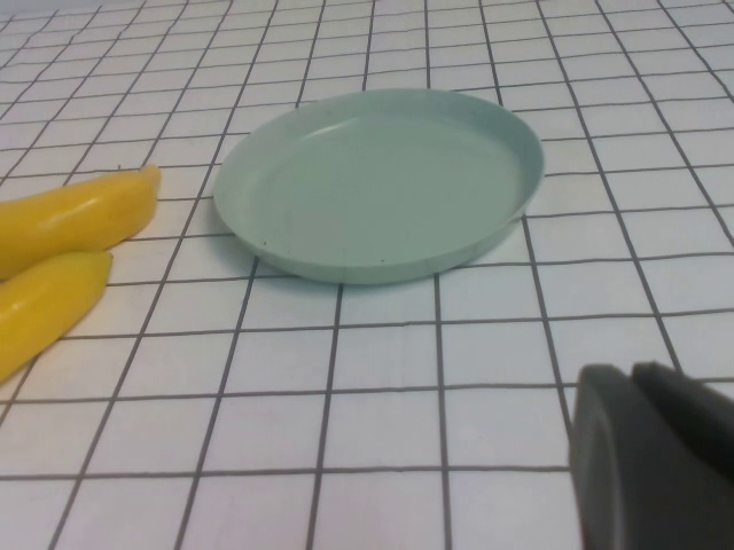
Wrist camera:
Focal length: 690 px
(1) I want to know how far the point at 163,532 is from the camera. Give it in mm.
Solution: 263 millimetres
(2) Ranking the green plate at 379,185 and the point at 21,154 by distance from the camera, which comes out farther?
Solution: the point at 21,154
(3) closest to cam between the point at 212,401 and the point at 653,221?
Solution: the point at 212,401
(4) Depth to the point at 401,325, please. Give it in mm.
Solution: 335 millimetres
